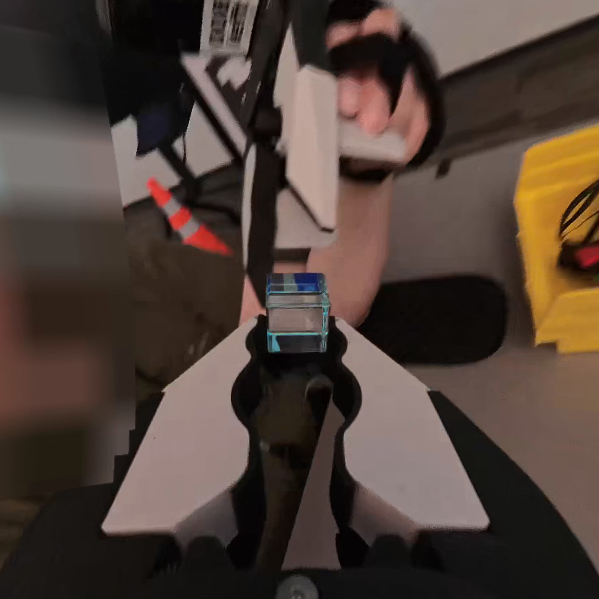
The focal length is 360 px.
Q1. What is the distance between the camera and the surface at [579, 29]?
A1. Somewhere near 222 centimeters.

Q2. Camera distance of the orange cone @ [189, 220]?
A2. Its depth is about 181 centimeters.

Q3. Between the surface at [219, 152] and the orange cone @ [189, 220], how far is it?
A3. Somewhere around 158 centimeters.

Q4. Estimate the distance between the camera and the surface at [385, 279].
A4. 53 centimeters or so.

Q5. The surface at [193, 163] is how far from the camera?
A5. The camera is 334 centimeters from the surface at [193, 163].

